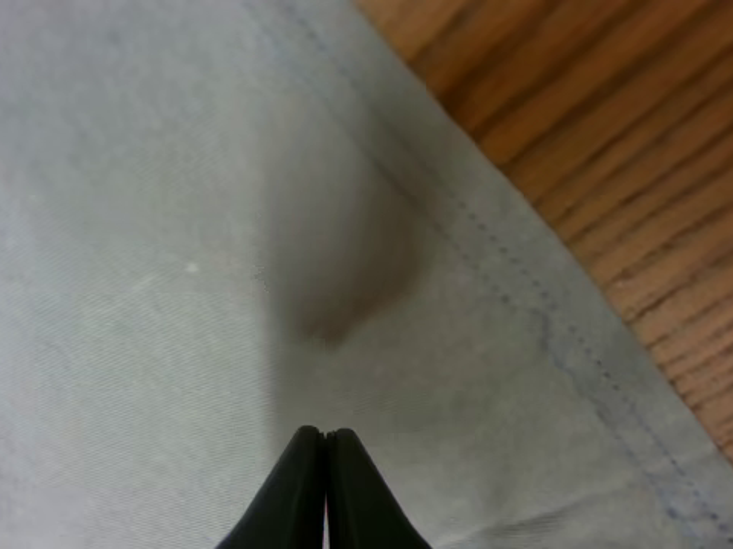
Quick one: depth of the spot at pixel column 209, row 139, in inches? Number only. 4.0
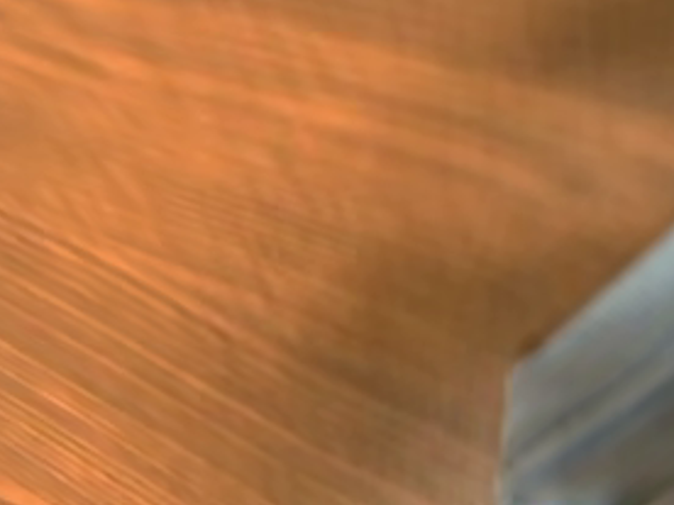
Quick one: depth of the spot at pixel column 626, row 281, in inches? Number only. 6.1
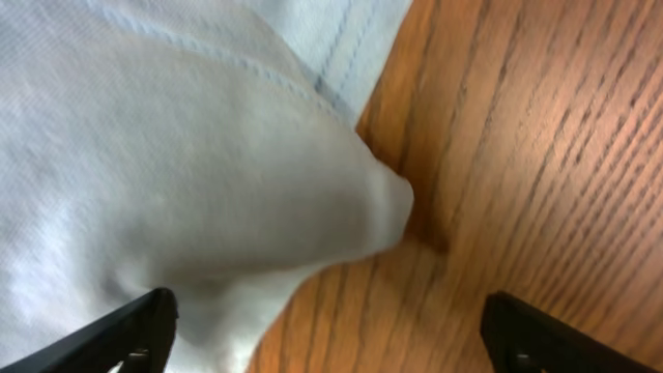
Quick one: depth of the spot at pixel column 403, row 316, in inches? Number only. 5.0
